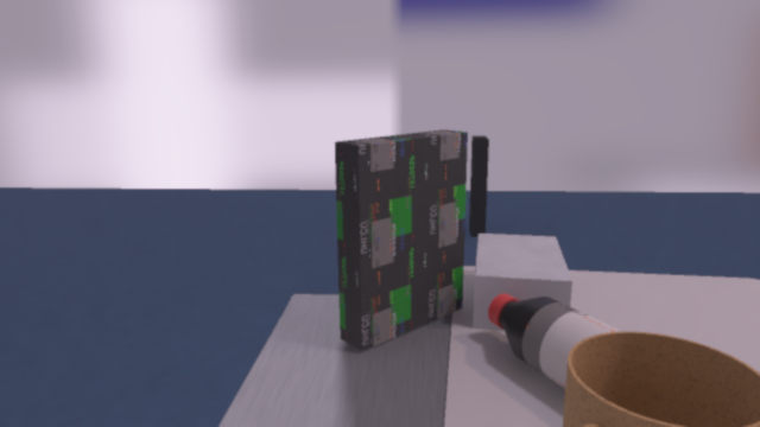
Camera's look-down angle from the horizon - 14 deg
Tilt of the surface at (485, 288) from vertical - 0 deg
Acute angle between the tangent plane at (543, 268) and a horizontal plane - 0 deg
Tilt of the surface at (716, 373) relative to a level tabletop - 90 deg
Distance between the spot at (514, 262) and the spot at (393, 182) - 16.1 centimeters
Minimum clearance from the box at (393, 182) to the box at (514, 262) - 1.2 centimeters
